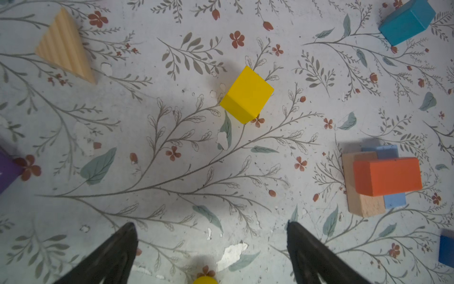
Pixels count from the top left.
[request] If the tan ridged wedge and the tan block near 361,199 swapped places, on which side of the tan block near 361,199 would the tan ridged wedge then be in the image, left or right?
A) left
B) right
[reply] B
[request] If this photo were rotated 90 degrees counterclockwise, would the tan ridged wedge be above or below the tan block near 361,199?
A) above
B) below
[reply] B
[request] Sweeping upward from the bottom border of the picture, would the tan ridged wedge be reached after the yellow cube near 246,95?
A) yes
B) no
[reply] A
